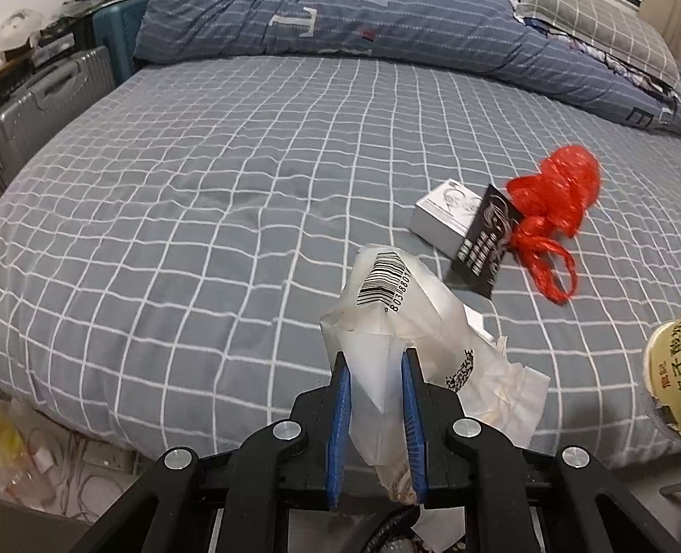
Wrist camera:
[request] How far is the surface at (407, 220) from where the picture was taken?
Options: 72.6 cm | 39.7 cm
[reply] 39.7 cm
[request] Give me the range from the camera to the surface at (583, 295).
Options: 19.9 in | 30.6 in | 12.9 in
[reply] 12.9 in
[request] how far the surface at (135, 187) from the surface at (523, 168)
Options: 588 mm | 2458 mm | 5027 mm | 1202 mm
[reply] 588 mm
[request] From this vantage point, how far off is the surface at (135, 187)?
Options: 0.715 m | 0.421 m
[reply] 0.421 m
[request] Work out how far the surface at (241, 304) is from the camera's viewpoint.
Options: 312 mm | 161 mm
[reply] 312 mm
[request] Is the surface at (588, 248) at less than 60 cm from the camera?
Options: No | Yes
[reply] Yes
